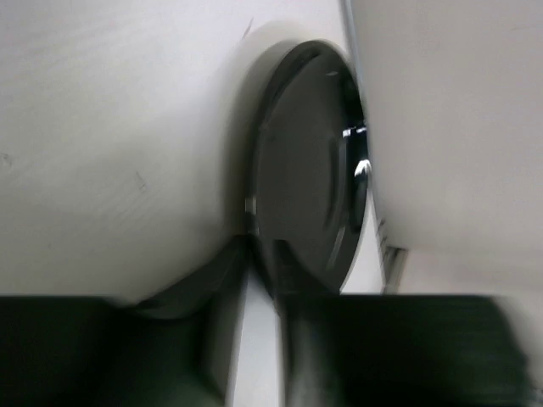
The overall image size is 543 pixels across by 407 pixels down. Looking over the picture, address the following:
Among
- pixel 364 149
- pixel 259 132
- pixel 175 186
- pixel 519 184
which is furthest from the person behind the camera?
pixel 519 184

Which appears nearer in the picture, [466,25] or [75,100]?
[75,100]

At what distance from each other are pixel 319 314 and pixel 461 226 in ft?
1.40

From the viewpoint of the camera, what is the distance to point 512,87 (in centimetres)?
28.3

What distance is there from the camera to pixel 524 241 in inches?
14.59

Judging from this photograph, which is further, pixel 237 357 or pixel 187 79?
pixel 237 357

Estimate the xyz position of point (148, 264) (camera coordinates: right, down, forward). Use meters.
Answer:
(-0.041, 0.019, 0.112)

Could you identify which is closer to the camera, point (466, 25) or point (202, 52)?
point (202, 52)

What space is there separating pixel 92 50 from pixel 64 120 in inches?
0.84

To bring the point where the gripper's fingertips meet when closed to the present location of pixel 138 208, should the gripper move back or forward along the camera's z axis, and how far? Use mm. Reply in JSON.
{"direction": "back", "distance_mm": 42}

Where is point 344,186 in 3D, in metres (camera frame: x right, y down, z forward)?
(0.050, -0.014, 0.230)

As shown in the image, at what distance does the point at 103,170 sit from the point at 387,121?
1.057ft

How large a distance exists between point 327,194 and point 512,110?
212 millimetres

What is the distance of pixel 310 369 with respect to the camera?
33 mm

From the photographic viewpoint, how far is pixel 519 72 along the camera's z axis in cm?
27.4

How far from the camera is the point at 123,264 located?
0.10 meters

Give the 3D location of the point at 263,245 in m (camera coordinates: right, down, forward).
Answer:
(-0.004, 0.017, 0.150)

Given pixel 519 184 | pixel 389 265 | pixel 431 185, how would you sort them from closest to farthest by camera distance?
pixel 519 184, pixel 431 185, pixel 389 265

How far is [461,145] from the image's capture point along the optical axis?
33.4cm

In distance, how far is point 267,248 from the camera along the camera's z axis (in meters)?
0.15

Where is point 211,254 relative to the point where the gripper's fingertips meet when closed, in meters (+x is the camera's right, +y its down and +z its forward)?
(-0.019, 0.003, -0.011)

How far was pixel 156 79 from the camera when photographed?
0.11 meters

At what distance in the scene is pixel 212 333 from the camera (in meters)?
0.07

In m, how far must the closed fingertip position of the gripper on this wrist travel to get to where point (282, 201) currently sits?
0.03

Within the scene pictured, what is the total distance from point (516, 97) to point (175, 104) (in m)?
0.30

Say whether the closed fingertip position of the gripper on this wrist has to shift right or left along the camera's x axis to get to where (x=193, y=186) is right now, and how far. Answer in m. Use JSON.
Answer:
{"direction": "left", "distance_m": 0.023}

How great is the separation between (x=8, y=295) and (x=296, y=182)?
128 mm
